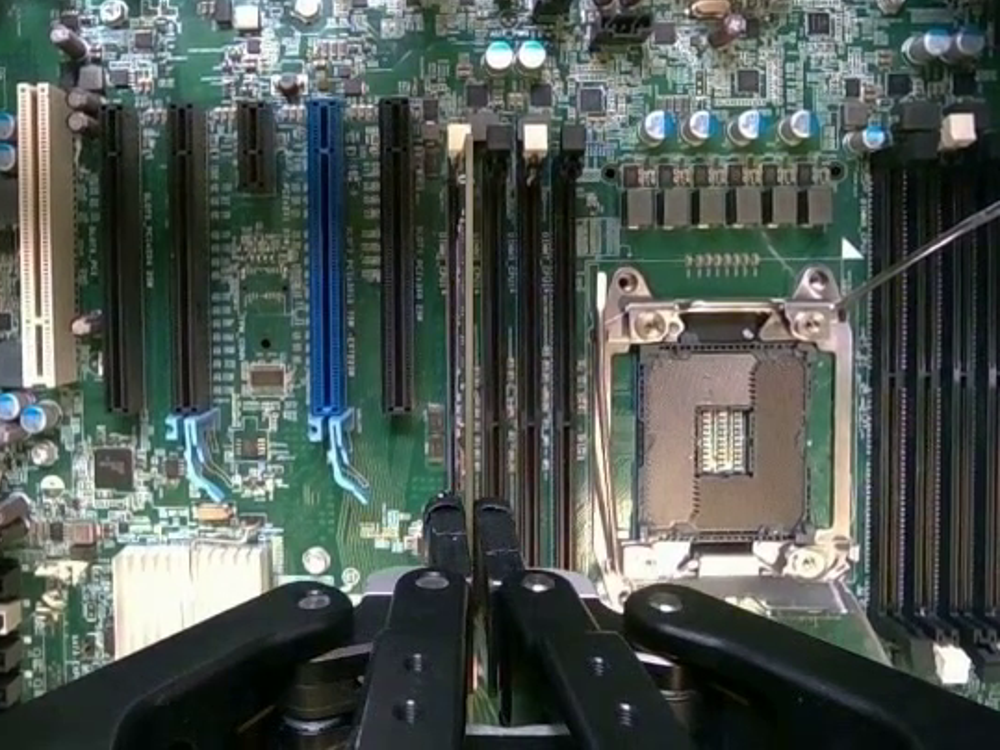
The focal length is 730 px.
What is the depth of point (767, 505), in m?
0.214
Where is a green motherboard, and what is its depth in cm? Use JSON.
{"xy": [258, 288], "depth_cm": 21.8}
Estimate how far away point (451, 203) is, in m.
0.214
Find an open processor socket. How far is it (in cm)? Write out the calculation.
Pixel: (724, 435)
Edge pixels: (722, 302), (725, 577)
Size in the image = sqrt((725 - 722)^2 + (577 - 302)^2) = 275 px
Physical size ≈ 8.0 cm
Distance from the camera = focal length * physical size / size in the image = 730 * 8.0 / 275 = 21.2 cm
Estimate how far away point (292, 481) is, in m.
0.220
